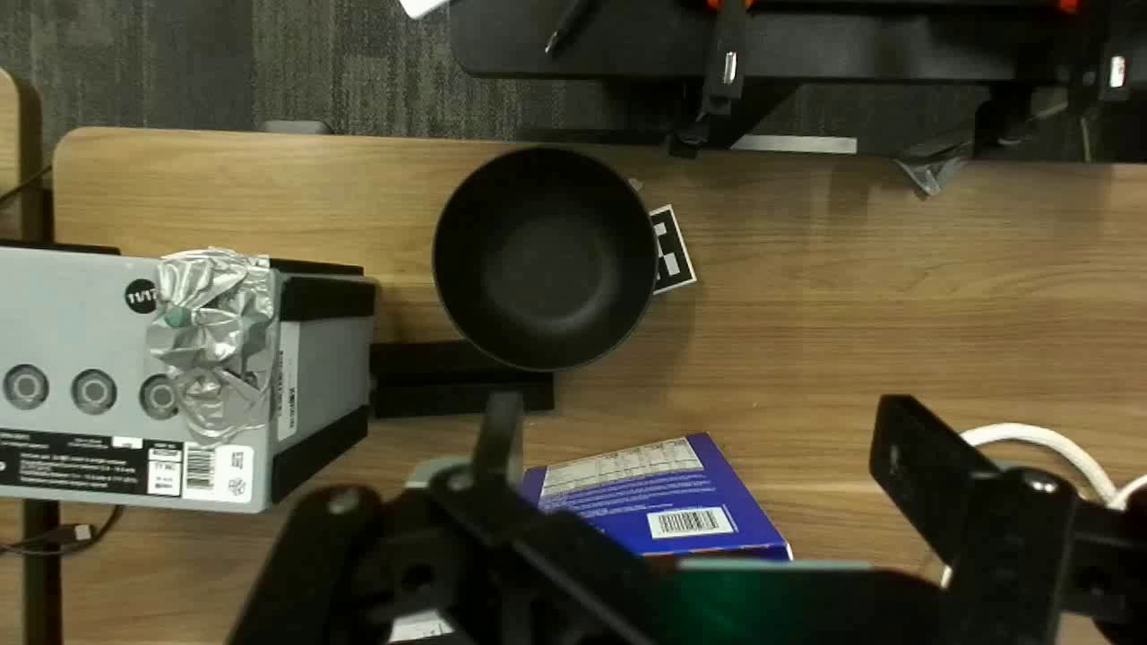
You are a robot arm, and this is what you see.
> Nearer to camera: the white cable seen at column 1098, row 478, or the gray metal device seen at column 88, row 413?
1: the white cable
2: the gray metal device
2
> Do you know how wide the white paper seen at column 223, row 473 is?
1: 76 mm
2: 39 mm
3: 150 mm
2
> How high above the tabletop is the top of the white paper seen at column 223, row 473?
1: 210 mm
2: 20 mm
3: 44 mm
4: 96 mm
1
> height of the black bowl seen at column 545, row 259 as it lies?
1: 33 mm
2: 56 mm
2
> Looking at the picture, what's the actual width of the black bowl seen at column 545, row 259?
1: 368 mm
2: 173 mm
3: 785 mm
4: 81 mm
2
